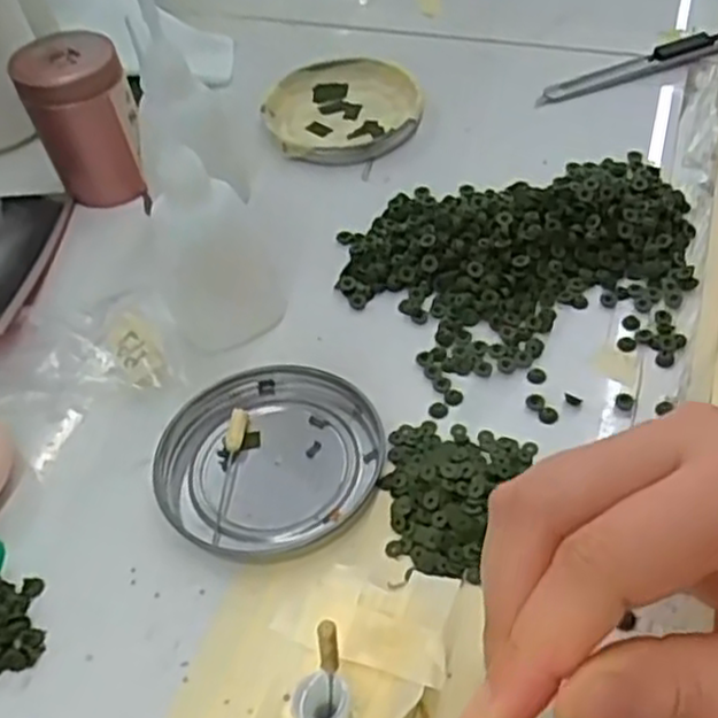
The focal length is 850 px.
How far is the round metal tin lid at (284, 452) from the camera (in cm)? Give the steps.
Edges: (153, 463), (385, 463)
Physical size ~ 8.3 cm
Size in pixels = 385 - 153 = 232 px
Distance from the camera = focal length * physical size / size in pixels = 850 * 8.3 / 232 = 30.4 cm
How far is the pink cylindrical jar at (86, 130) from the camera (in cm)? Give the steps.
Edges: (53, 33), (118, 206)
Physical size ~ 8.4 cm
Size in pixels = sqrt((118 - 53)**2 + (206 - 33)**2) = 185 px
Distance from the camera = focal length * physical size / size in pixels = 850 * 8.4 / 185 = 38.6 cm
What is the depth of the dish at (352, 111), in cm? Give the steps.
Edges: (261, 111), (423, 111)
Physical size ~ 8.3 cm
Size in pixels = 423 - 261 = 162 px
Distance from the camera = focal length * physical size / size in pixels = 850 * 8.3 / 162 = 43.5 cm
